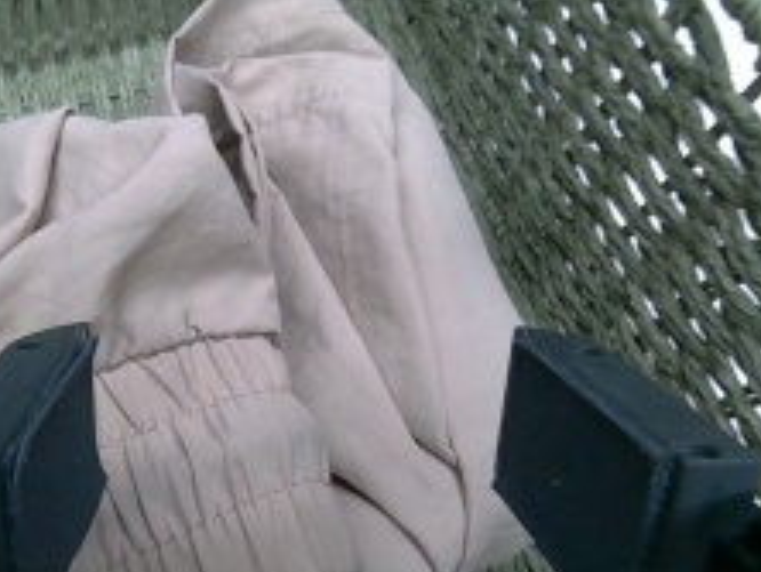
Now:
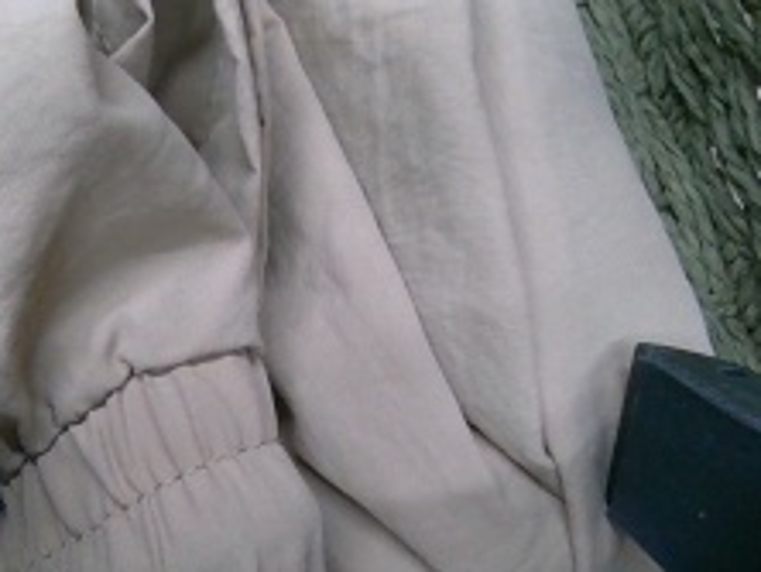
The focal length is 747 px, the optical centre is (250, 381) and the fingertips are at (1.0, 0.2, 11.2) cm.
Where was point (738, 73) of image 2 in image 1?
[555, 252]
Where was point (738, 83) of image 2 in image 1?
[556, 258]
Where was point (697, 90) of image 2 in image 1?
[533, 262]
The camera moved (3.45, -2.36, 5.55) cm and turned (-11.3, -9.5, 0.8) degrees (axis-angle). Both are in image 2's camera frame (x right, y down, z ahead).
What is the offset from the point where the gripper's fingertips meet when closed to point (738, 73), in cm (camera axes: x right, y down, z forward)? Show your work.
In image 1: (555, 252)
Lens distortion: small
Corrected for the turn = (555, 252) rotated by (11.3, 9.5, -0.8) degrees = (733, 67)
Parallax in y = 67 - 73 = -6 px, too small to triangulate
Depth by eye: about 13.4 cm
Right of the camera: about 8.9 cm
Down from the camera: about -5.6 cm
From the fingertips = (right, down, depth) - fingertips = (8.9, -5.6, 13.4) - (1.0, 0.2, 11.2) = (7.9, -5.8, 2.2) cm
Is that point where the fingertips would close? no
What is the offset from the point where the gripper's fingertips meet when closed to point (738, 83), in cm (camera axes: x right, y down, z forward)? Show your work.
In image 1: (556, 258)
Lens distortion: small
Corrected for the turn = (556, 258) rotated by (11.3, 9.5, -0.8) degrees = (734, 74)
Parallax in y = 74 - 83 = -9 px, too small to triangulate
Depth by eye: about 13.4 cm
Right of the camera: about 8.9 cm
Down from the camera: about -5.4 cm
From the fingertips = (right, down, depth) - fingertips = (8.9, -5.4, 13.4) - (1.0, 0.2, 11.2) = (7.9, -5.6, 2.2) cm
Is that point where the fingertips would close? no
